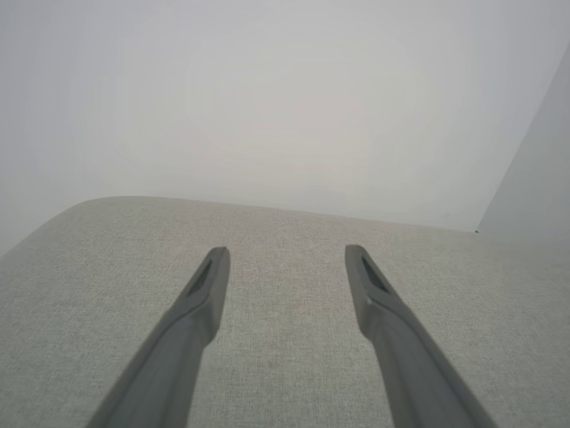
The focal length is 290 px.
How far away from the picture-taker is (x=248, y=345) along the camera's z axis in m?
0.248

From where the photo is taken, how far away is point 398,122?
24.51 inches

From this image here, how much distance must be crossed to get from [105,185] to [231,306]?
0.564 metres

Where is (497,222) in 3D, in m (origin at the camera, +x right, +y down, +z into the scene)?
(0.555, 0.023, 0.734)

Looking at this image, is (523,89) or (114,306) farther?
(523,89)

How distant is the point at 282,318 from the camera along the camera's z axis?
274 millimetres

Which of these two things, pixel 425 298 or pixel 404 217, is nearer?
pixel 425 298

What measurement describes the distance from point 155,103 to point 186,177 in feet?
0.551

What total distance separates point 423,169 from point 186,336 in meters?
0.712

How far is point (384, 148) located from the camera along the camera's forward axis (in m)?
0.650

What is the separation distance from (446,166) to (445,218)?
0.146 metres

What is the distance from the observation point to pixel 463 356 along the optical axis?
0.259 meters

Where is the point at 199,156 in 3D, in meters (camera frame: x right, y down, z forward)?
(-0.190, -0.131, 0.650)

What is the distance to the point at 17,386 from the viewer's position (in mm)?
201

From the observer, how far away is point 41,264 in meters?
0.321

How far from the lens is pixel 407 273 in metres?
0.355

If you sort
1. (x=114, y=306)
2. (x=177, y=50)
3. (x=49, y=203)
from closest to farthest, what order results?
(x=114, y=306) → (x=177, y=50) → (x=49, y=203)

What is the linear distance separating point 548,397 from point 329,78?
22.47 inches

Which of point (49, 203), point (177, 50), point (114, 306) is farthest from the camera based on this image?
point (49, 203)

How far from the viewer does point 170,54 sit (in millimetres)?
552

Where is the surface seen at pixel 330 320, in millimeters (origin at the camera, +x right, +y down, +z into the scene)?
(44, 101, 278)

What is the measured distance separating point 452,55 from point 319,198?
408 mm
